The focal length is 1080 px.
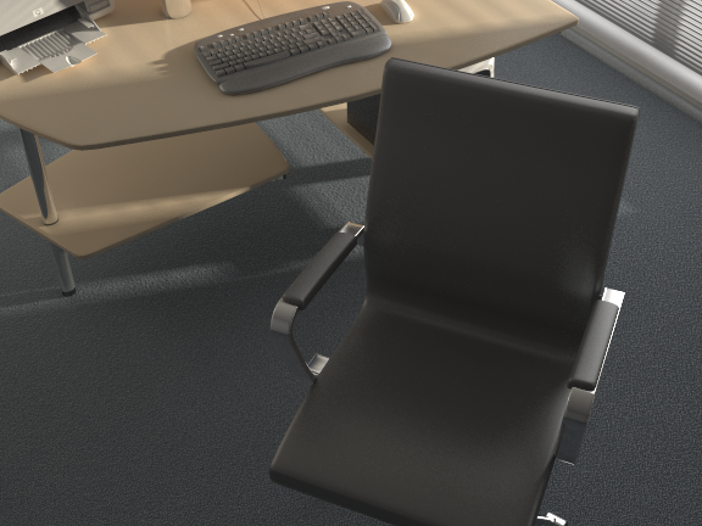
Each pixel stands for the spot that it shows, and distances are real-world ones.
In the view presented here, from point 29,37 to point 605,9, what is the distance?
2.17m

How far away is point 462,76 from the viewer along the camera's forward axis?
2054mm

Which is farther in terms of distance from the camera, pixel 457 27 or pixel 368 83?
pixel 457 27

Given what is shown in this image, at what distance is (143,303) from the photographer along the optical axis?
3080mm

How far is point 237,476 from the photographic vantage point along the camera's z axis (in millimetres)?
2665

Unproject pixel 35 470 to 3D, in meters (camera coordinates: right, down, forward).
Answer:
(-0.78, 0.51, 2.68)

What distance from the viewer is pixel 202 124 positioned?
8.13ft

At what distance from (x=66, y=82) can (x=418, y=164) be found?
992 mm

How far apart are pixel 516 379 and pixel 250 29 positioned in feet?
3.72

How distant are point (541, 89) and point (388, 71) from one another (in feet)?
0.97

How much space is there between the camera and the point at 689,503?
261 centimetres

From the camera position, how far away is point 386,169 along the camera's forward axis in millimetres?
2161

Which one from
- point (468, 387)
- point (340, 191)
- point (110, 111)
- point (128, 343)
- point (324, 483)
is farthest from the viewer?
point (340, 191)

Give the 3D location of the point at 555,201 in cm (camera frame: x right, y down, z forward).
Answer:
(39, -12, 206)

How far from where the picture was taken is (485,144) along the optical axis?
207cm

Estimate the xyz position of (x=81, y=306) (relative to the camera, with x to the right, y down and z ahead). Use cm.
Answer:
(-77, 12, 308)

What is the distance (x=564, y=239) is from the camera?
2083 mm

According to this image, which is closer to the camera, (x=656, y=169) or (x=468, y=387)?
(x=468, y=387)

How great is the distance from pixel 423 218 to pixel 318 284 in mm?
273

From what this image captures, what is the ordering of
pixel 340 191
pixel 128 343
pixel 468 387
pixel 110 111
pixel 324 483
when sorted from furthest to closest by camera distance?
pixel 340 191
pixel 128 343
pixel 110 111
pixel 468 387
pixel 324 483

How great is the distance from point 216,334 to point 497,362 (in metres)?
0.99

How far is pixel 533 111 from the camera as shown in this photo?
2011mm

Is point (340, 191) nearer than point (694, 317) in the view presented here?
No
